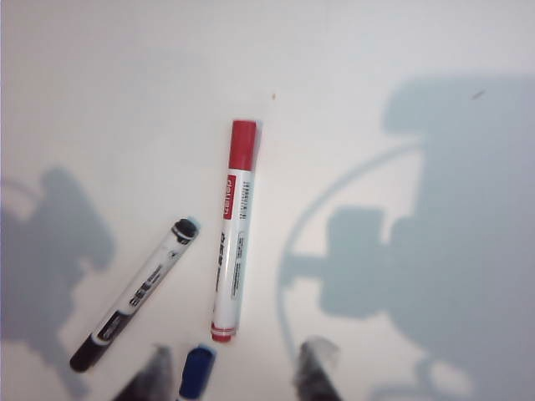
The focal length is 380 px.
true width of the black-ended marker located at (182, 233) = 15 mm
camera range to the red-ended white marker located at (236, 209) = 243 mm
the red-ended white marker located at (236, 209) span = 144 mm
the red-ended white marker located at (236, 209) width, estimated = 16 mm
